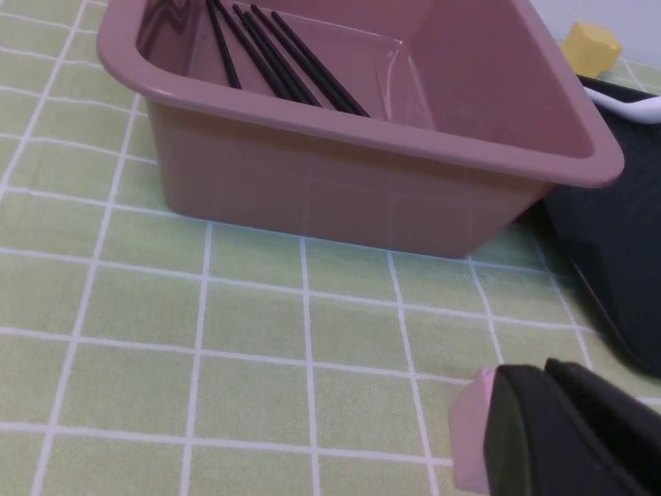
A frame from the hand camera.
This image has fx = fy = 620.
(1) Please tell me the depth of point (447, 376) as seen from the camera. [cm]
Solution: 28.2
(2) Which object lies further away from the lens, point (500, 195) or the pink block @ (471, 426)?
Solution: point (500, 195)
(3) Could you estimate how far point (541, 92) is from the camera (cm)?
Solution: 33.0
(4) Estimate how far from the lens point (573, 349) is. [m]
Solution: 0.317
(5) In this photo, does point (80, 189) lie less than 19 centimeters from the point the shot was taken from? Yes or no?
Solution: No
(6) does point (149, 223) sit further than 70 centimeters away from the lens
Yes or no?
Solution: No
